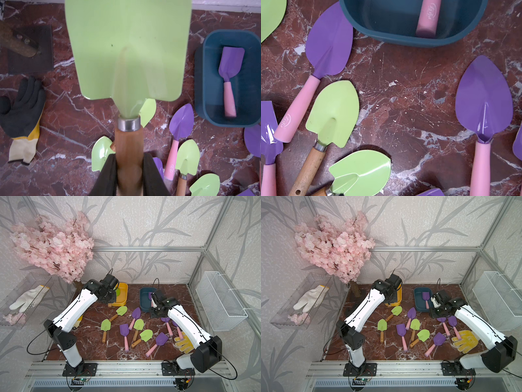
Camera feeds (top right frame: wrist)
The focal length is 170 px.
Prompt: Pixel (x=381, y=13) and pixel (x=368, y=114): distance in mm? Format: JSON
Response: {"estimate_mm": 143}

Prompt: Which is nearer to the camera, would you say: pixel (x=354, y=4) or pixel (x=368, y=114)? Format: JSON
Response: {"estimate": "pixel (x=354, y=4)"}

Prompt: Compute the depth of pixel (x=372, y=44) in camera coordinates. Answer in mm. Format: JSON
Response: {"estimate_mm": 262}

